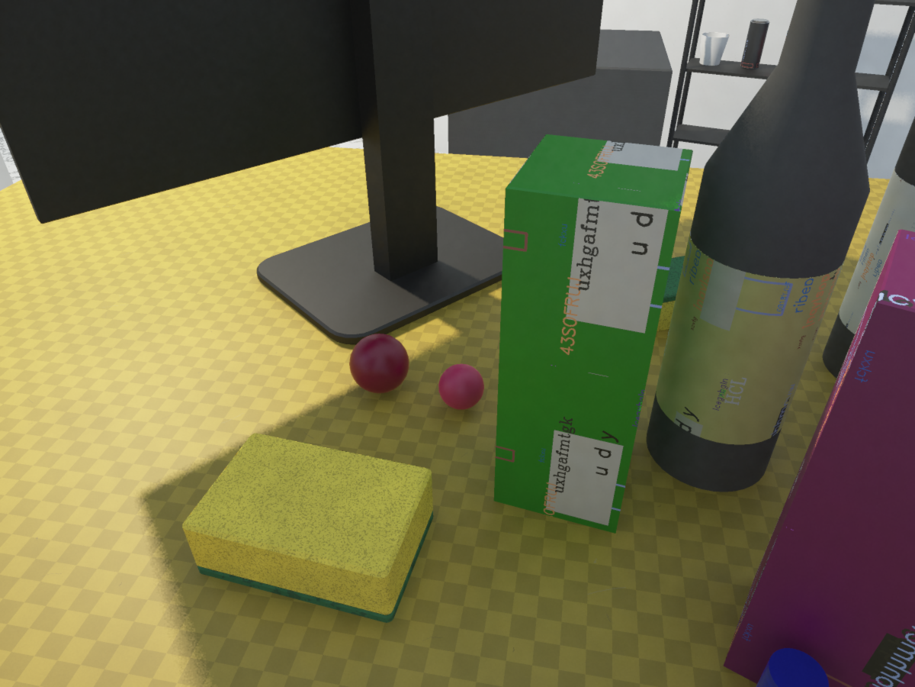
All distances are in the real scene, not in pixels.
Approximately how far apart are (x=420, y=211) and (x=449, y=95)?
0.104m

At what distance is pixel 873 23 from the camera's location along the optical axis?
7.593 feet

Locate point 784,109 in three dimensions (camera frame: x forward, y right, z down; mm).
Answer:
(297, 145, -104)

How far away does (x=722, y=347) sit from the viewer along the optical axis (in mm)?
353

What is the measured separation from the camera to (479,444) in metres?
0.443

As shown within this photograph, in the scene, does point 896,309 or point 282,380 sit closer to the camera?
point 896,309

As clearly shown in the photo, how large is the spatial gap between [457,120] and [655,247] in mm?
1518

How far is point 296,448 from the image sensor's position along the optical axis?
384 millimetres

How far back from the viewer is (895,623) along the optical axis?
9.93 inches

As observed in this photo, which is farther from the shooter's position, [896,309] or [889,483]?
[889,483]

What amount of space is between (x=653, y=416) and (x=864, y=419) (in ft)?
0.685

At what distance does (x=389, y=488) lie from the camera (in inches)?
14.15

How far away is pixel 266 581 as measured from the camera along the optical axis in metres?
0.347

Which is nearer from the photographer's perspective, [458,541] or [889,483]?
[889,483]

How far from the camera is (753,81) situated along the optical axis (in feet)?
8.416

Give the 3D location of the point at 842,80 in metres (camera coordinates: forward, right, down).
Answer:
(0.289, 0.167, -0.114)

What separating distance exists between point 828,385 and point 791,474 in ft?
0.354
